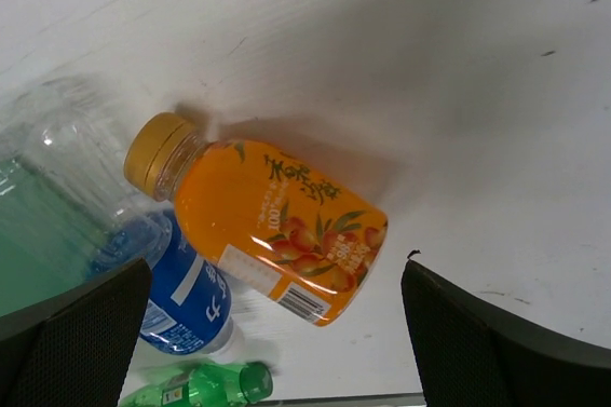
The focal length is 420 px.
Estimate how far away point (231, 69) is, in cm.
18.7
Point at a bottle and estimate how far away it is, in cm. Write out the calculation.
Pixel: (260, 214)
Edge pixels: (135, 138), (365, 277)
Apparent size = √((365 − 135)² + (277 − 138)²) = 269 px
Physical size ≈ 11.7 cm
Distance from the camera = focal length × physical size ÷ apparent size = 420 × 11.7 ÷ 269 = 18.3 cm
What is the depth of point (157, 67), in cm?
19.0
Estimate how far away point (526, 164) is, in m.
0.202
